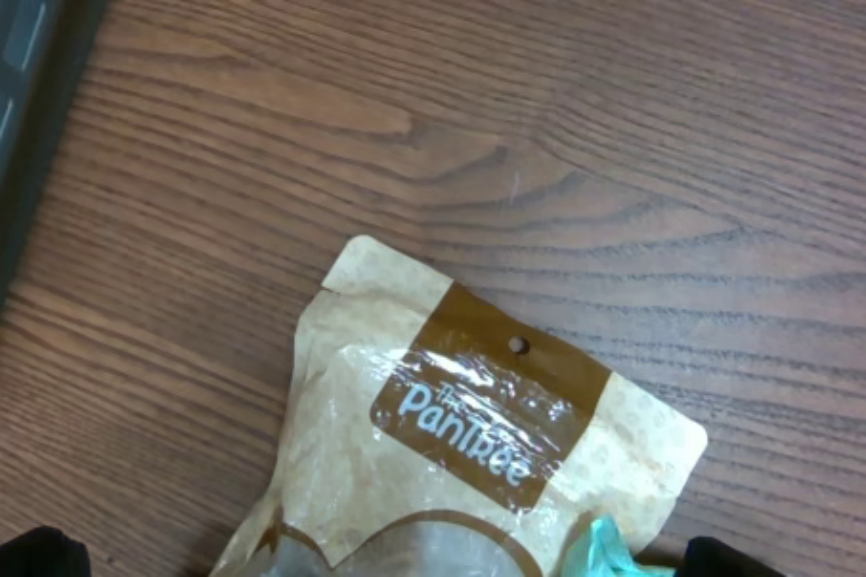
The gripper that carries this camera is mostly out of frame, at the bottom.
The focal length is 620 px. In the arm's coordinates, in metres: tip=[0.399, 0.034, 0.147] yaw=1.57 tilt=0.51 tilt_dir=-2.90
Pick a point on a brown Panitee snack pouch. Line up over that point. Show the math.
Brown Panitee snack pouch: pixel (469, 440)
Spot straight below the gripper: (418, 454)
Gap right in the picture ≈ 0.018 m
Gap up in the picture ≈ 0.005 m
Picture right, in the arm's axes = (cos(yaw), sin(yaw)) = (cos(1.57), sin(1.57)) = (0.001, 1.000)
Picture up, in the arm's axes = (-sin(yaw), cos(yaw)) = (-1.000, 0.001)
Move = gap right × picture right + gap up × picture up = 0.018 × (0.001, 1.000) + 0.005 × (-1.000, 0.001) = (-0.005, 0.018) m
Goal = tip + move = (0.399, 0.034) + (-0.005, 0.018) = (0.394, 0.052) m
Distance to move = √((-0.005)² + 0.018²) = 0.019 m
Lined up to begin with (within 0.02 m)? 0.019 < 0.02, so yes
